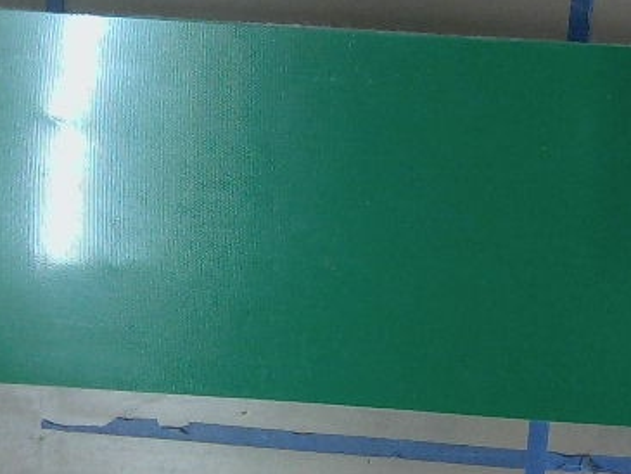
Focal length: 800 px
Input: Tell me which of the spot at pixel <286, 466> and the spot at pixel <177, 64> sits nearer to the lens.
Output: The spot at pixel <177, 64>
Input: Find the distance between the spot at pixel <547, 97> and the camera. Measure in centimeters. Round it.
Output: 29 cm
Input: distance camera the spot at pixel <204, 281>
Measure in centimeters. Round it.
Output: 32 cm
Input: Can you tell how far the spot at pixel <263, 201> is from the camera (centimeters)? Round it.
Output: 32 cm
